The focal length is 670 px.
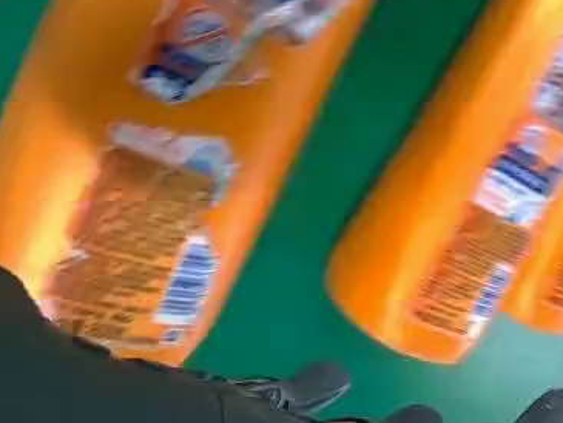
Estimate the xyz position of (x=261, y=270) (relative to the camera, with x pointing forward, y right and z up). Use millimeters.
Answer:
(317, -8, -28)

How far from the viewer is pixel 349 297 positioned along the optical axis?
31.4cm

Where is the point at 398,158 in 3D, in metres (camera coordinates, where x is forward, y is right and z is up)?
(0.312, 0.055, 0.025)

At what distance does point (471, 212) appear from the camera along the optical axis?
0.289m

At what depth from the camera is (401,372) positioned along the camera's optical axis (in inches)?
16.23

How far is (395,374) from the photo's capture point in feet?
1.343

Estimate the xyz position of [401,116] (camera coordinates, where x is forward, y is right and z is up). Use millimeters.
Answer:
(311, 56, 44)

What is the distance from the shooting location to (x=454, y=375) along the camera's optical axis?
0.449 meters

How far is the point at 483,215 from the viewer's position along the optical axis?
0.292 metres

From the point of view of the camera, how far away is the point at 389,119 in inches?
12.13

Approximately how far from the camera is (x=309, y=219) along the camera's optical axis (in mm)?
316

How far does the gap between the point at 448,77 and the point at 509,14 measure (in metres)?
0.039

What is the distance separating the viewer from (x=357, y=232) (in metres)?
0.319

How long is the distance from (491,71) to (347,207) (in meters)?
0.093
